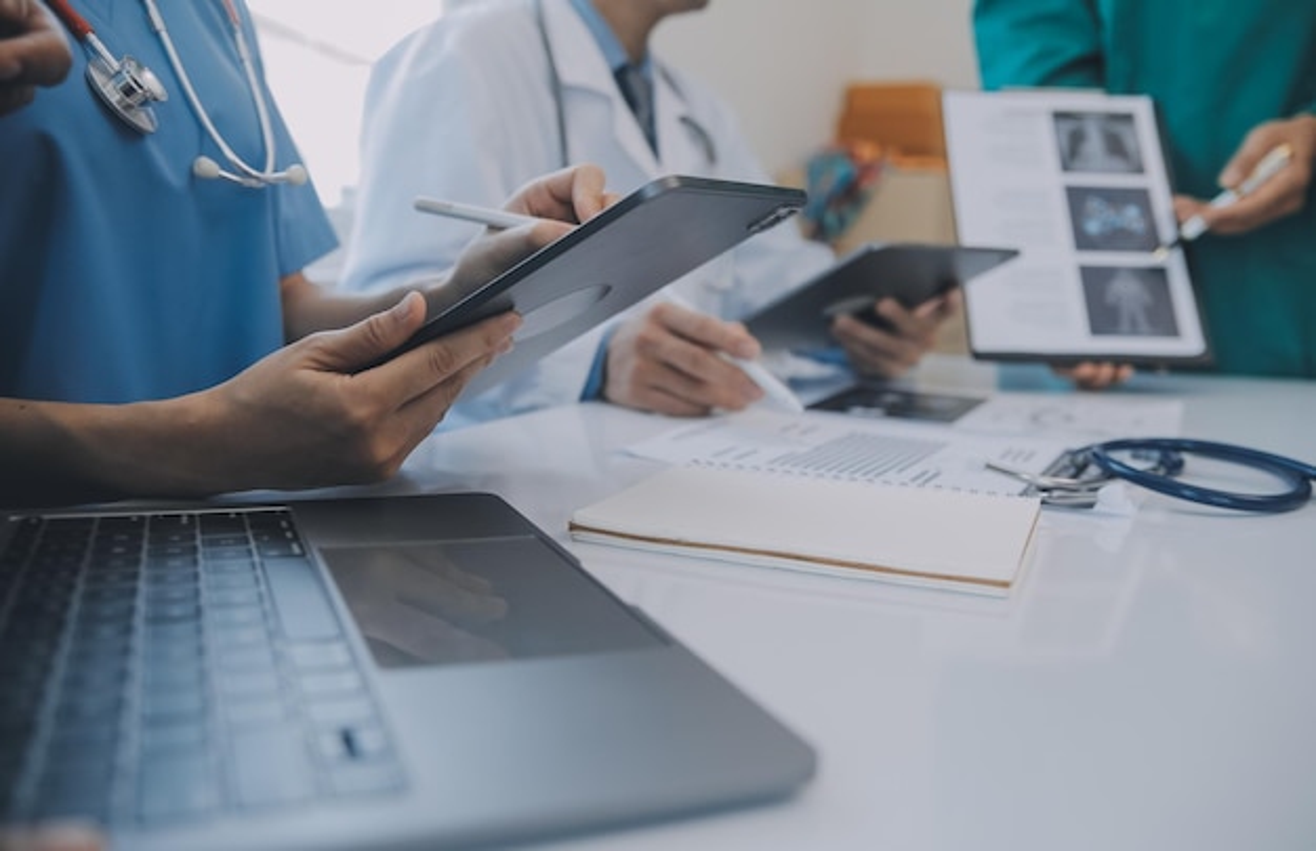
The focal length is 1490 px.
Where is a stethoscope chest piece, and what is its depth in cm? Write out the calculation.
Location: (127, 91)
Endpoints: (89, 57), (158, 122)
Apparent span = √((158 − 89)² + (122 − 57)²) = 95 px
Physical span ≈ 4.4 cm
Depth = focal length × physical span ÷ apparent span = 1490 × 4.4 ÷ 95 = 69.0 cm
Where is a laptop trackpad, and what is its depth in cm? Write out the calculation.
Location: (480, 602)
Endpoints: (341, 589), (661, 639)
Apparent span = √((661 − 341)² + (639 − 589)²) = 324 px
Physical span ≈ 11.4 cm
Depth = focal length × physical span ÷ apparent span = 1490 × 11.4 ÷ 324 = 52.4 cm
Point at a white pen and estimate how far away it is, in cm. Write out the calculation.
Location: (1232, 196)
Endpoints: (1157, 257), (1291, 148)
Apparent span = √((1291 − 1157)² + (257 − 148)²) = 173 px
Physical span ≈ 13.2 cm
Depth = focal length × physical span ÷ apparent span = 1490 × 13.2 ÷ 173 = 113.7 cm
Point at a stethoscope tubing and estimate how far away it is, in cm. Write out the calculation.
Location: (1209, 450)
Endpoints: (1079, 450), (1310, 488)
Apparent span = √((1310 − 1079)² + (488 − 450)²) = 234 px
Physical span ≈ 12.0 cm
Depth = focal length × physical span ÷ apparent span = 1490 × 12.0 ÷ 234 = 76.4 cm
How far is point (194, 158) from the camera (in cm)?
77.1
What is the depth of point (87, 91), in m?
0.699
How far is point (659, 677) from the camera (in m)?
0.475
